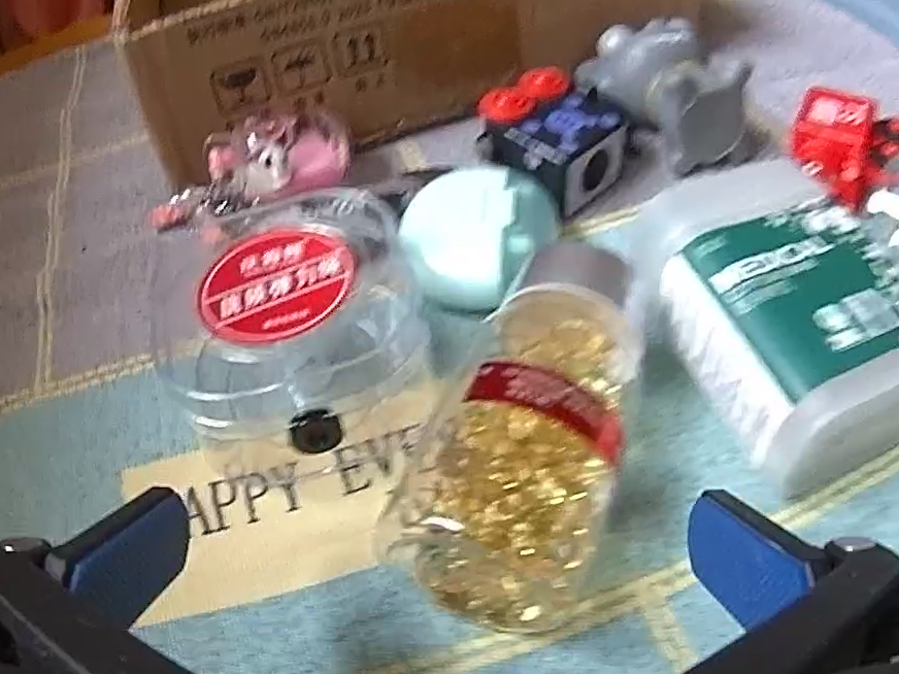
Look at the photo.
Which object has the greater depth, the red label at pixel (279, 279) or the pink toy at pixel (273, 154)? pink toy
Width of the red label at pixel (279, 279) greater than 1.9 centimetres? yes
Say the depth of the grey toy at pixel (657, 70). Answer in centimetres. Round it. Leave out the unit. 29
